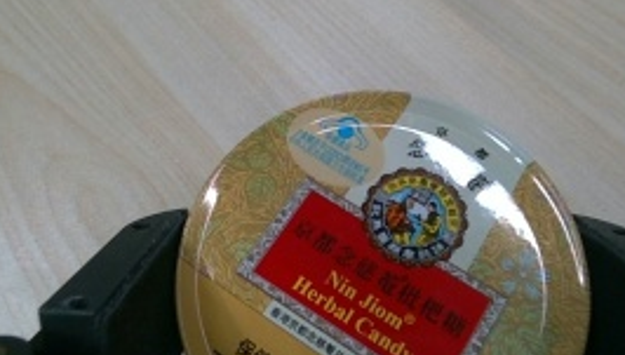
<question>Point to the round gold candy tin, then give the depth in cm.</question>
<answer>(384, 292), 7.7 cm</answer>
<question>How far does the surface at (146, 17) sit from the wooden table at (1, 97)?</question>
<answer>Around 4.7 cm.</answer>
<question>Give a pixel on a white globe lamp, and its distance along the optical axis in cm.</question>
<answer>The camera can't see the white globe lamp from here.</answer>
